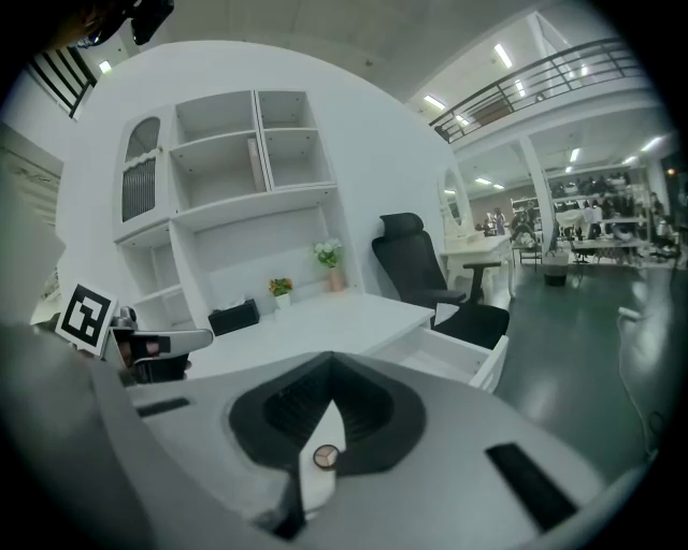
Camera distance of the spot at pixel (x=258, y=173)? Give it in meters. about 0.549 meters
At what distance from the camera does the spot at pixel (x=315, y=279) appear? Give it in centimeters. about 90.6 centimeters
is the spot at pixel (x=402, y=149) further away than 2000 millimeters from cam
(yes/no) no
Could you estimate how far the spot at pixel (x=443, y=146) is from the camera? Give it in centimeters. about 144.5 centimeters
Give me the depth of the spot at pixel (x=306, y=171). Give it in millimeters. about 835 millimeters
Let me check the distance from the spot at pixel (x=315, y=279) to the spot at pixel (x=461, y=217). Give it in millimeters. about 1785 millimeters
